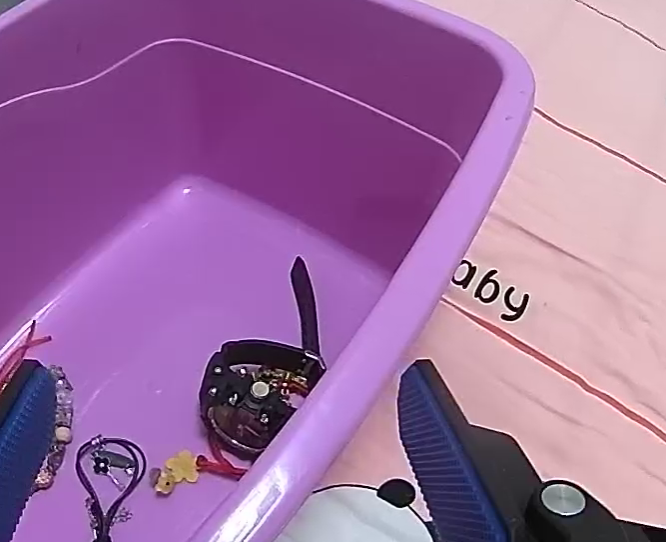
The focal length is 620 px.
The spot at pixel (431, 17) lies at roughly 27.8 cm from the camera.
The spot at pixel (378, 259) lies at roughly 40.0 cm from the camera.
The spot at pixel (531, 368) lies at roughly 37.4 cm from the camera.
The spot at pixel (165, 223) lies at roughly 42.2 cm from the camera.
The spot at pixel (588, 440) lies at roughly 34.7 cm from the camera.
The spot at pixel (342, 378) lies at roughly 16.2 cm from the camera.
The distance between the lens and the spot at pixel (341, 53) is 31.7 cm.
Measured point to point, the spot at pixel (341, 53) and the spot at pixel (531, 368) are 22.3 cm apart.
